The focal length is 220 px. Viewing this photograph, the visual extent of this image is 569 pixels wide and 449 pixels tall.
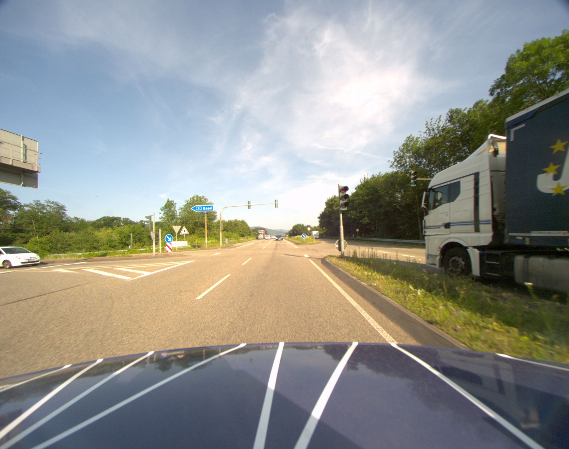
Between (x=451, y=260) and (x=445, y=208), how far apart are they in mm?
1580

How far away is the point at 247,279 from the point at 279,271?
6.32 ft

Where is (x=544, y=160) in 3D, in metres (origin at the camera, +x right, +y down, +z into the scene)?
(5.08, -1.25, 4.39)

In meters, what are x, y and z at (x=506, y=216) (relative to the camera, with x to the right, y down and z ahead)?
(5.66, -0.20, 5.65)

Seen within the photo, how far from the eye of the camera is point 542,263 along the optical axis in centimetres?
449

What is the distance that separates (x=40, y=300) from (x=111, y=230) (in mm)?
72387

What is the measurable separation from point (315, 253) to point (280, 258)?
12.2 feet

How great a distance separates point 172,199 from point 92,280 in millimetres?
34880

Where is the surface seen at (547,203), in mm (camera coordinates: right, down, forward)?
(5095, -391, 4318)

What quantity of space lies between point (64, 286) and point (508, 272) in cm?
1412

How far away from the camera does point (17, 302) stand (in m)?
6.31

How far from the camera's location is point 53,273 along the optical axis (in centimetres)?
1154

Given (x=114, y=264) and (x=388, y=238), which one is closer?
(x=114, y=264)

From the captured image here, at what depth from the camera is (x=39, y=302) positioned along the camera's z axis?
6006 mm

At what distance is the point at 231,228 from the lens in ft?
253

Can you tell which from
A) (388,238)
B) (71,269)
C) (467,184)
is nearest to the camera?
(467,184)

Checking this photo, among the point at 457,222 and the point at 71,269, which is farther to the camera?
the point at 71,269

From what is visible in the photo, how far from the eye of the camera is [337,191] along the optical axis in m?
10.5

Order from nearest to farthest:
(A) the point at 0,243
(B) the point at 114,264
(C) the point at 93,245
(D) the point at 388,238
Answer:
(B) the point at 114,264
(D) the point at 388,238
(C) the point at 93,245
(A) the point at 0,243

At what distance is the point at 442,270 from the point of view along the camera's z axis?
22.5 ft

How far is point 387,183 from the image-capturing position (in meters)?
37.8

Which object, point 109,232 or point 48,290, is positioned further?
point 109,232

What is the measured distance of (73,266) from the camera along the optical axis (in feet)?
47.8
